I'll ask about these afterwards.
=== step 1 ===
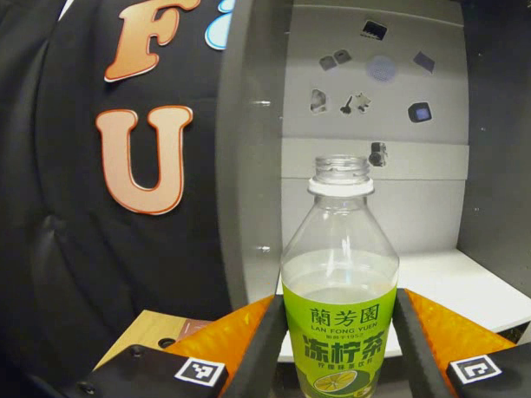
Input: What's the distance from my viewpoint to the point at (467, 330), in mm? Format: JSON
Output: {"value_mm": 80}
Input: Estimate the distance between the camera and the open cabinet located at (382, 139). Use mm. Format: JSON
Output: {"value_mm": 461}
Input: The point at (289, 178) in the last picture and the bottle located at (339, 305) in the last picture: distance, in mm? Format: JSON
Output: {"value_mm": 399}
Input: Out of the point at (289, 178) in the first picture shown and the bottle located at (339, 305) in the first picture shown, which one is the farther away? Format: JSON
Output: {"value": "point at (289, 178) in the first picture shown"}
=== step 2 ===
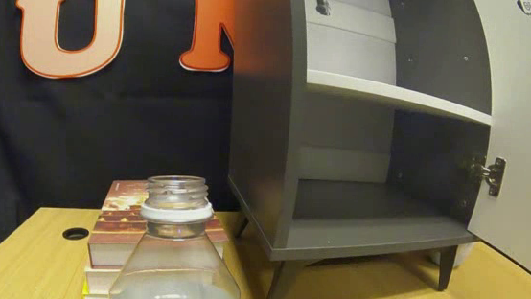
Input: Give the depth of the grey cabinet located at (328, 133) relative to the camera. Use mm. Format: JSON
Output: {"value_mm": 617}
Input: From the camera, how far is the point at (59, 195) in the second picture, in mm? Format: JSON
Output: {"value_mm": 702}
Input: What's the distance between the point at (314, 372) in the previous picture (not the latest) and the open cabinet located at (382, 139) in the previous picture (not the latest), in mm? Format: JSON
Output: {"value_mm": 450}
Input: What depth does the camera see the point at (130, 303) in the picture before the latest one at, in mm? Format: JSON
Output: {"value_mm": 879}
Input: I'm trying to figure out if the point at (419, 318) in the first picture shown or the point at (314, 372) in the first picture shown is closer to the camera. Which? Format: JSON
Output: {"value": "point at (419, 318) in the first picture shown"}
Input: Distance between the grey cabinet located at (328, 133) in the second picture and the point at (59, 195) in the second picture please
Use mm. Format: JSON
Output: {"value_mm": 722}
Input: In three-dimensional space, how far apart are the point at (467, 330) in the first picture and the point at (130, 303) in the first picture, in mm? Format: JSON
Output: {"value_mm": 1066}
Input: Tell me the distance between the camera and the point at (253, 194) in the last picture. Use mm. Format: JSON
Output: {"value_mm": 430}
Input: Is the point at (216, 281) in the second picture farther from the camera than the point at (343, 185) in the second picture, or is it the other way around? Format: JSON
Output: {"value": "point at (343, 185) in the second picture"}
